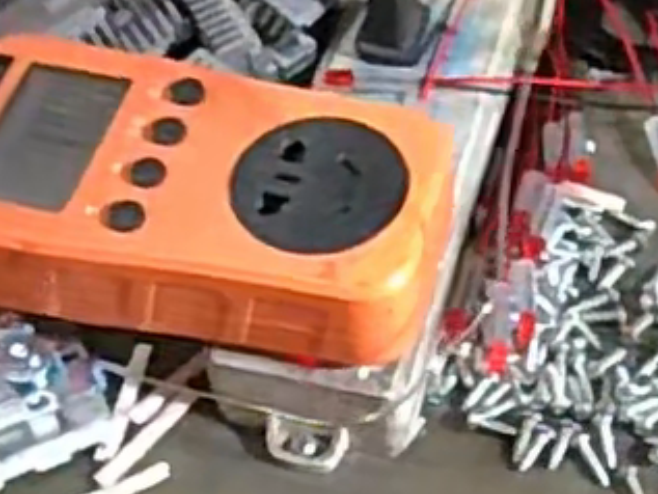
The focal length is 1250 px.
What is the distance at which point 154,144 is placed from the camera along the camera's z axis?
30.7 cm

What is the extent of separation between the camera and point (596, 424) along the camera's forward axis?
0.33 m

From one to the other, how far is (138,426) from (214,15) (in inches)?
4.70

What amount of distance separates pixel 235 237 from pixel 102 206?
0.109 ft

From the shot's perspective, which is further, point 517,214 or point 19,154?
point 517,214

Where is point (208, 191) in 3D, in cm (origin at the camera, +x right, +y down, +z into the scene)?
(-2.8, -1.3, 29.6)

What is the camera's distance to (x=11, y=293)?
0.30 m

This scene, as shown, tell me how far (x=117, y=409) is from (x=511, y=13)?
164 mm

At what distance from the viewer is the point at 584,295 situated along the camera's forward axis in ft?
1.15

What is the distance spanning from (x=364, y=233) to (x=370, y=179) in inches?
0.61

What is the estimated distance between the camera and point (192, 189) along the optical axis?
0.30 m

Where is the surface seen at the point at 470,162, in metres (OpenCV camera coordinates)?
(0.039, -0.023, 0.347)

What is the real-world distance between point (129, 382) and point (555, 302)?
11.9 cm

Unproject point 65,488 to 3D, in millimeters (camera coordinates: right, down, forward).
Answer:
(-68, 62, 326)

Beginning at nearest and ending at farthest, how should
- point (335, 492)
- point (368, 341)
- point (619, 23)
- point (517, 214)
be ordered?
point (368, 341) < point (335, 492) < point (517, 214) < point (619, 23)

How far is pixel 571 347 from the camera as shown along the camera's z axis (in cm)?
33.9

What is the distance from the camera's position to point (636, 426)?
1.069 ft

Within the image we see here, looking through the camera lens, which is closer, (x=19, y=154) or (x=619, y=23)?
(x=19, y=154)

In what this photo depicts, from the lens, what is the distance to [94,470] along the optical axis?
328 millimetres

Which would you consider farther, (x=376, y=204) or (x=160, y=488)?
(x=160, y=488)

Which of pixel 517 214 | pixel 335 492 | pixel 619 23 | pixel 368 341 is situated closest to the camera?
pixel 368 341

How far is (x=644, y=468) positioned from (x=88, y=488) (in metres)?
0.14

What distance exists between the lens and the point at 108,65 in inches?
12.79
